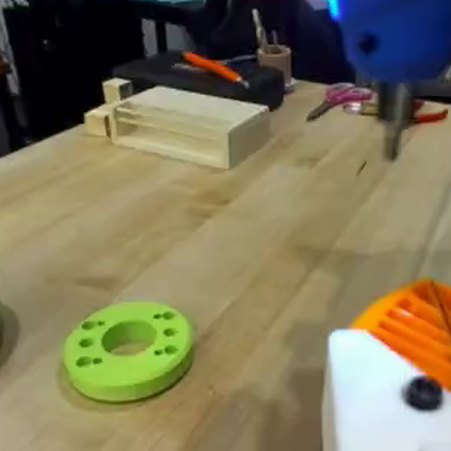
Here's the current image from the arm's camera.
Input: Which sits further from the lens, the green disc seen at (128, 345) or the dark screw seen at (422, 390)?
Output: green disc
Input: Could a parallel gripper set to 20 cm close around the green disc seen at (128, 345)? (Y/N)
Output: Y
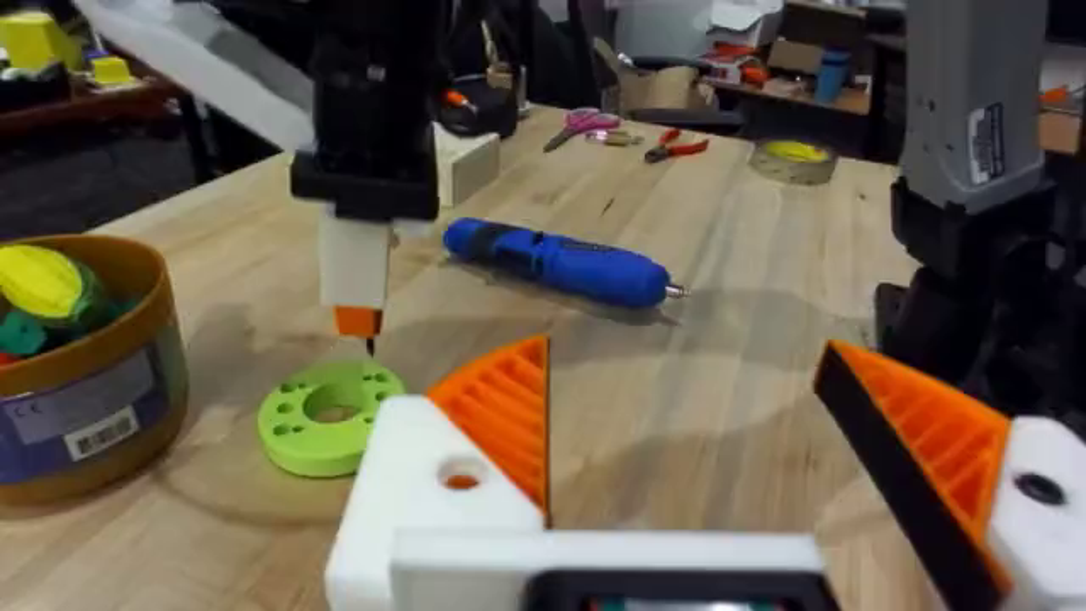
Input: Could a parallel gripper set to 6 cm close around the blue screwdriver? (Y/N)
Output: Y
